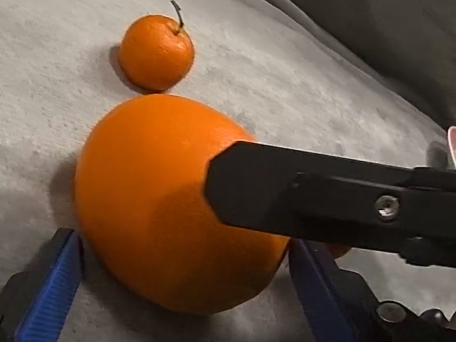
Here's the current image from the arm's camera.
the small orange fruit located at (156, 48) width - 1.4 inches
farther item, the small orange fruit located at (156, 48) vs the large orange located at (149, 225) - the small orange fruit
